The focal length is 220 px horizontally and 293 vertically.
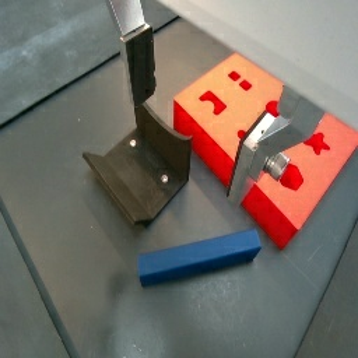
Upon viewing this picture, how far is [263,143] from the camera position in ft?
0.346

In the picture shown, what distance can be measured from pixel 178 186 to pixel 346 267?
0.232 meters

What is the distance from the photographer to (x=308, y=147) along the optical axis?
0.312 metres

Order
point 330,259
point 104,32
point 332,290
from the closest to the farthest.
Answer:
point 332,290, point 330,259, point 104,32

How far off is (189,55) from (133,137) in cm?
22.2

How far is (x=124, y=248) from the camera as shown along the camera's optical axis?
0.296m

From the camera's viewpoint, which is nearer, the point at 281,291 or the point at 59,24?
the point at 281,291

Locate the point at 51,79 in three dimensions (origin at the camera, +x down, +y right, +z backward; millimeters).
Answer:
(-145, -240, -419)

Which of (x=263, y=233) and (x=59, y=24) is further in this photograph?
(x=59, y=24)

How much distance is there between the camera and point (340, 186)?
34.4cm

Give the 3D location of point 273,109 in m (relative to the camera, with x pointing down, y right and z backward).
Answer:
(-0.087, 0.164, -0.363)

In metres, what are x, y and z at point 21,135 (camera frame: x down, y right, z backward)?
(-0.058, -0.270, -0.381)

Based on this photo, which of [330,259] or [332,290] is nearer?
[332,290]

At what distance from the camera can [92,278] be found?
0.278m

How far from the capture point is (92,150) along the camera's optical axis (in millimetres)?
368

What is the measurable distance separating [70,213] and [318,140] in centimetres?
37.4

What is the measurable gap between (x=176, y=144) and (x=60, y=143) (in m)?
0.210

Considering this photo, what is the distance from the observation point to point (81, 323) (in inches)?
10.05

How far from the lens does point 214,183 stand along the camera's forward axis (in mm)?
343

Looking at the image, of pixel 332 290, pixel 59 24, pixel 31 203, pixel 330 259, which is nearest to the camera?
pixel 332 290

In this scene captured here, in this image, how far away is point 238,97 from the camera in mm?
357

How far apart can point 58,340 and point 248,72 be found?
1.335ft

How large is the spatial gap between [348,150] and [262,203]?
0.147m
